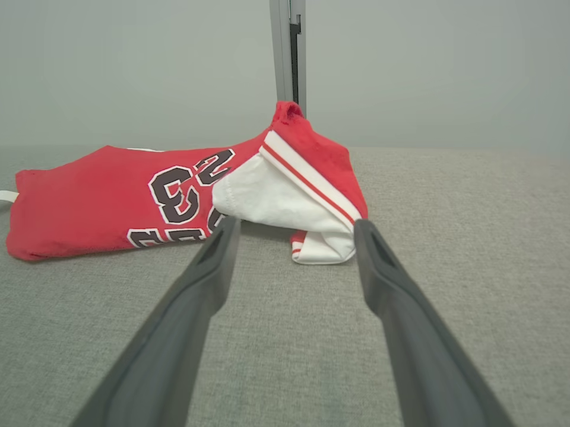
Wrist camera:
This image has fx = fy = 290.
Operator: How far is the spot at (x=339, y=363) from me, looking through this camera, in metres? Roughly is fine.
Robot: 0.16 metres
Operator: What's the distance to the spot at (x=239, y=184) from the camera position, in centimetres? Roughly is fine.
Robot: 22 centimetres
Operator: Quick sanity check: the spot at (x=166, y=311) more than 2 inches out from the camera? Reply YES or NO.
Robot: YES
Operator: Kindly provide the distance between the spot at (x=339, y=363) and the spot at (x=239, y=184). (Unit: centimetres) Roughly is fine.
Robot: 14 centimetres
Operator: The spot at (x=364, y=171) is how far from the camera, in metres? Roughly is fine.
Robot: 0.33 metres
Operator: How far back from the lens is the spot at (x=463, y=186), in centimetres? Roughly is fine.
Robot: 29 centimetres
